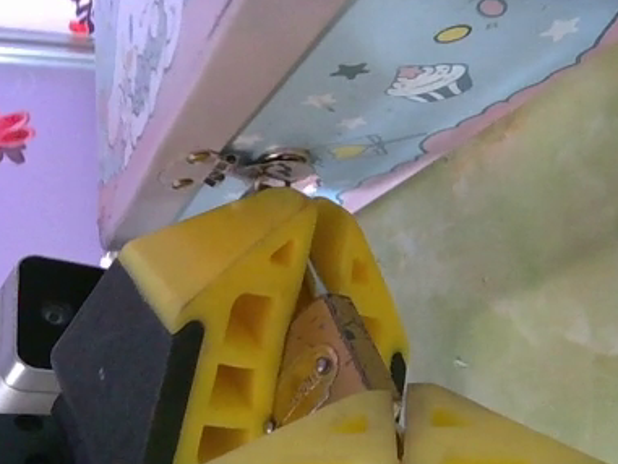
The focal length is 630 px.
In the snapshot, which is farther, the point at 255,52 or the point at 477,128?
the point at 477,128

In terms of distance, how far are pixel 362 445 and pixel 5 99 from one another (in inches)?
34.71

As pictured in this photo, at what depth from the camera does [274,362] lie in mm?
127

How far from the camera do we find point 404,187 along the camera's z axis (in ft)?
0.627

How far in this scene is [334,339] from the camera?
12.0 centimetres

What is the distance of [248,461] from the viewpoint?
7.4 centimetres

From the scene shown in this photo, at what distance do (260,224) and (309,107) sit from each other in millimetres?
26

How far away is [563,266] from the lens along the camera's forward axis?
5.29 inches

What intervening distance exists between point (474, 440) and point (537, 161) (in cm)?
8.3

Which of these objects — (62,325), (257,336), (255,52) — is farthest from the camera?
(62,325)

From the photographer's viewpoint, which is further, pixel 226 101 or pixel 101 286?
pixel 101 286

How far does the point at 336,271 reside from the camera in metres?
0.138

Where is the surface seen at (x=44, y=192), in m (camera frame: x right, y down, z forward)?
(-0.324, -0.051, 0.822)

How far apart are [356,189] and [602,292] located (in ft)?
0.276

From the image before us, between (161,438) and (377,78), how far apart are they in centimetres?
7.4

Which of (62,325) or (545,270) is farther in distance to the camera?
(62,325)

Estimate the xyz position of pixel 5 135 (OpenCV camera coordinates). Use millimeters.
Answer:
(-376, -122, 827)

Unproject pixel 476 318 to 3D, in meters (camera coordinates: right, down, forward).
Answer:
(0.044, 0.023, 0.164)

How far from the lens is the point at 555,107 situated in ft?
0.437

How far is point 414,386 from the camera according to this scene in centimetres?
9.0

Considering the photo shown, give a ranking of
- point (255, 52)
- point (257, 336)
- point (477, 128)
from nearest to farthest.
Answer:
point (255, 52), point (257, 336), point (477, 128)

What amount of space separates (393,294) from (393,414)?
4.73 inches

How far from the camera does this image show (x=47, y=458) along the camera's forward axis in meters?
0.152
